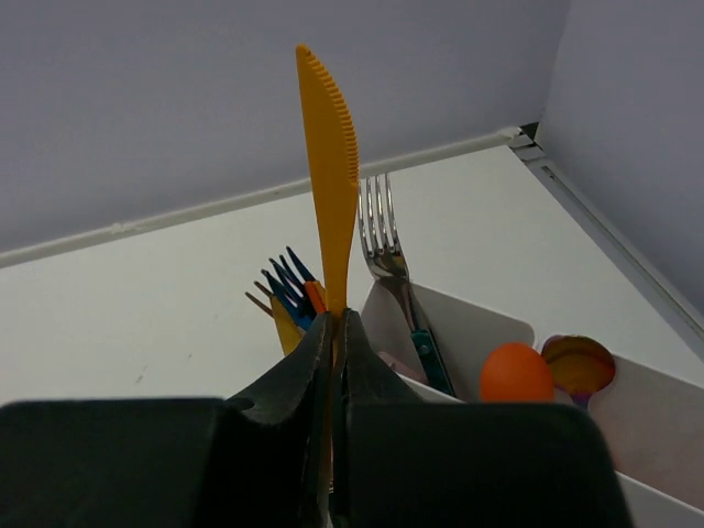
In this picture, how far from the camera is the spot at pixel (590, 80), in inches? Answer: 18.6 in
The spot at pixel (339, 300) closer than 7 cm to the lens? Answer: no
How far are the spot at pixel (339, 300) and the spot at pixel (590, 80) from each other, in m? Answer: 0.474 m
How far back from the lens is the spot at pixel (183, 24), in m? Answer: 0.391 m
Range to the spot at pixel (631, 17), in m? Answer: 0.399 m
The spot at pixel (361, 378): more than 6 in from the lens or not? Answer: no
